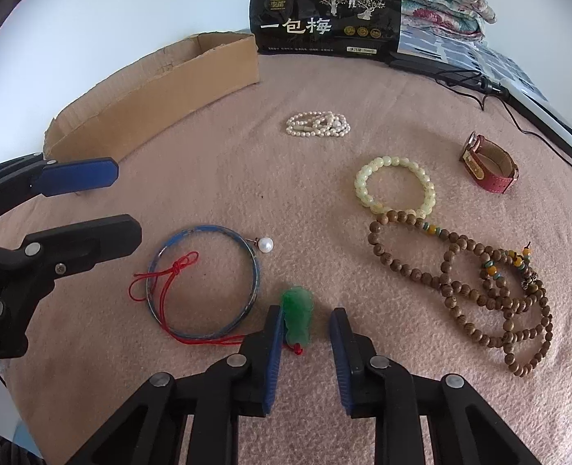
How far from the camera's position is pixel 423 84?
262mm

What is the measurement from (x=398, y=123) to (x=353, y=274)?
0.526 ft

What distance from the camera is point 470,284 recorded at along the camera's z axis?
0.377 feet

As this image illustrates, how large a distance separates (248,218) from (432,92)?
0.288 meters

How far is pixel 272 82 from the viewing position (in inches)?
10.55

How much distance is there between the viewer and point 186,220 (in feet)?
0.518

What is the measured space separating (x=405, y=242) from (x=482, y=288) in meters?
0.057

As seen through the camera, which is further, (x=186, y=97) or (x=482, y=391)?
(x=186, y=97)

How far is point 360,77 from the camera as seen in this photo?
10.51 inches

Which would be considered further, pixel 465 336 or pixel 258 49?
pixel 258 49

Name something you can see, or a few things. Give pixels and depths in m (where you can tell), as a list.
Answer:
- blue bangle [203,283]
- red-strapped watch [491,168]
- brown wooden bead string [465,287]
- white pearl strand [318,124]
- green jade pendant [297,316]: 0.115 m
- black snack bag [326,17]

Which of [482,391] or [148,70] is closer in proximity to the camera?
[482,391]

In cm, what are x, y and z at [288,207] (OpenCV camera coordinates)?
(0.1, -1.6, 15.5)

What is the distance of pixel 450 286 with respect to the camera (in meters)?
0.108

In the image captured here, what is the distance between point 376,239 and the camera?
0.126 metres

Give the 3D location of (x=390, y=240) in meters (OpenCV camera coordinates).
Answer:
(0.060, 0.004, 0.135)

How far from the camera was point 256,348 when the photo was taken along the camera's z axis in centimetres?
8.4

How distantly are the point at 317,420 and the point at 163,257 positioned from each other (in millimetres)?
126
